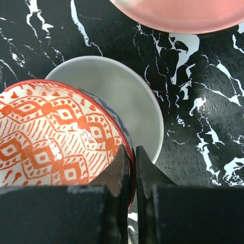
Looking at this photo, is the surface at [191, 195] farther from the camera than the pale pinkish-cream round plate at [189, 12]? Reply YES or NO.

NO

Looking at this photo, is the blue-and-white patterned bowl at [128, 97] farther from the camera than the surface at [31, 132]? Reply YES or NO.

YES

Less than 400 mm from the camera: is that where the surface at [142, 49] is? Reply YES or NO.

YES

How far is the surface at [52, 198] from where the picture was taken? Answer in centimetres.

I'd estimate 3.3 cm.

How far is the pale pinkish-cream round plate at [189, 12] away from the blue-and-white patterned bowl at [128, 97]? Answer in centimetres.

Around 9.7 cm, point to point.

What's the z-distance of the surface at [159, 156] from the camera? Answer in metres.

Somewhere near 0.226 m.

